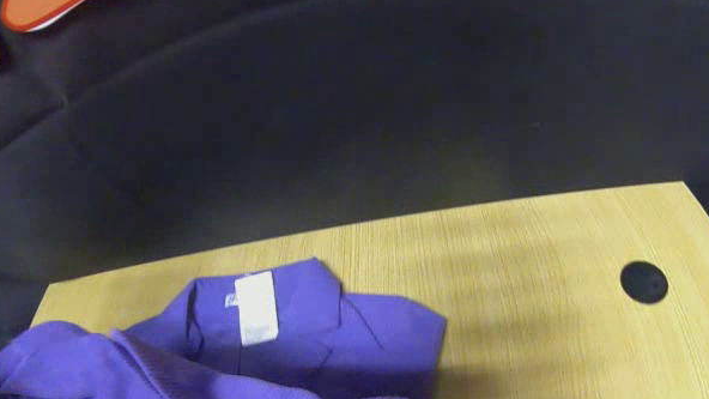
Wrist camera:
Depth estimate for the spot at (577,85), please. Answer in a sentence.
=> The distance from the camera to the spot at (577,85) is 26.5 centimetres.
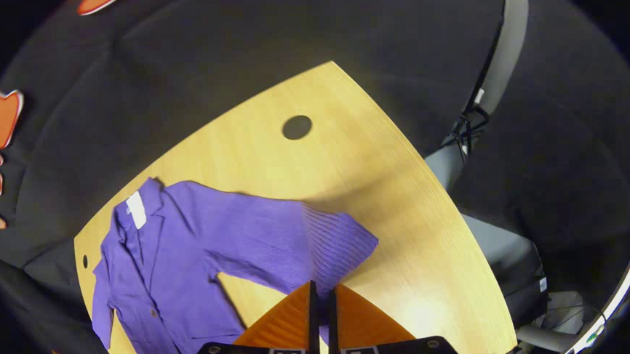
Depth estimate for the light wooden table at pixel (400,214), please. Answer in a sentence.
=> The distance from the camera to the light wooden table at pixel (400,214) is 28.7 centimetres.
